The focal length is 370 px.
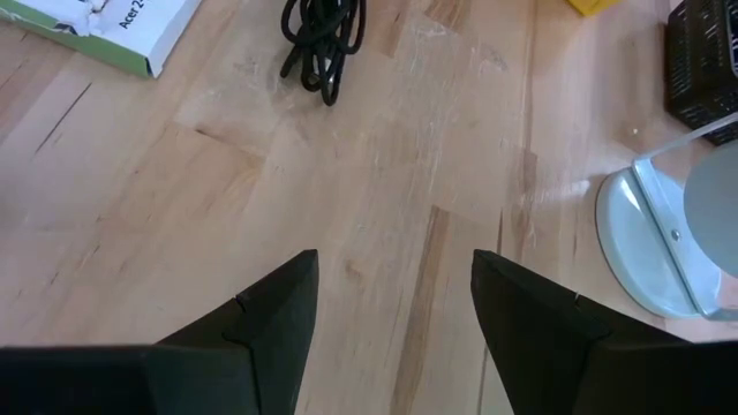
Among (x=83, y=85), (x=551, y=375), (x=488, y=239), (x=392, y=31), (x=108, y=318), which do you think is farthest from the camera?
(x=392, y=31)

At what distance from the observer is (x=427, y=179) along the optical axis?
7.95 inches

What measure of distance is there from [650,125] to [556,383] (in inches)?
12.45

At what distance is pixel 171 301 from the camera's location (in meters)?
0.142

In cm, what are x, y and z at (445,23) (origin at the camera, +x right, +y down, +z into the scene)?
(5.2, -12.1, 24.7)

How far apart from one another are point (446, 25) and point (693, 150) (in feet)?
0.775

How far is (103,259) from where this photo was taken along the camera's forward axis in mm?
138

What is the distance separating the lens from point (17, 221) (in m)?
0.132

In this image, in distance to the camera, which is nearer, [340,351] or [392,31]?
[340,351]

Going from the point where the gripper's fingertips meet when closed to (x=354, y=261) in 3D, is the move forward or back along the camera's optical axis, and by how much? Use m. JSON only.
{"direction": "forward", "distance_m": 0.064}

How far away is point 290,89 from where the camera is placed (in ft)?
0.618

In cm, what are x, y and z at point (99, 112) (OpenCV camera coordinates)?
(-11.0, -3.9, 15.3)

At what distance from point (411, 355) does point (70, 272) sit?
138 millimetres

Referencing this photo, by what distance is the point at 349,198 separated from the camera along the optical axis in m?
0.182

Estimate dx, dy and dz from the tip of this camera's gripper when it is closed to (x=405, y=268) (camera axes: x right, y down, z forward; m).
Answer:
(0.008, 0.011, 0.072)

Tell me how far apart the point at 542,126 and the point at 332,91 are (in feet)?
0.479

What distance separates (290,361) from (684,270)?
26.5 centimetres

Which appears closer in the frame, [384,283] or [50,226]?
[50,226]

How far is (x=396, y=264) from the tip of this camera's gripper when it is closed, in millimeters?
72

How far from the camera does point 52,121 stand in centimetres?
14.5

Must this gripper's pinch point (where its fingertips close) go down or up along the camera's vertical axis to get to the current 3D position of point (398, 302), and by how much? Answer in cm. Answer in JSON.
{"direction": "down", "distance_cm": 2.6}

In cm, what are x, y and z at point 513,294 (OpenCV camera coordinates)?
(3.2, 1.9, 8.1)

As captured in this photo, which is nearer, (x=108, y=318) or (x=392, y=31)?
(x=108, y=318)

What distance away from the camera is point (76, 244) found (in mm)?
136

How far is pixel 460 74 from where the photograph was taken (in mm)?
236

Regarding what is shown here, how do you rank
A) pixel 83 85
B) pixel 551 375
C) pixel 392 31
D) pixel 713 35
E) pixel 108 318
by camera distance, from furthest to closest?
pixel 713 35 > pixel 392 31 > pixel 83 85 > pixel 108 318 > pixel 551 375
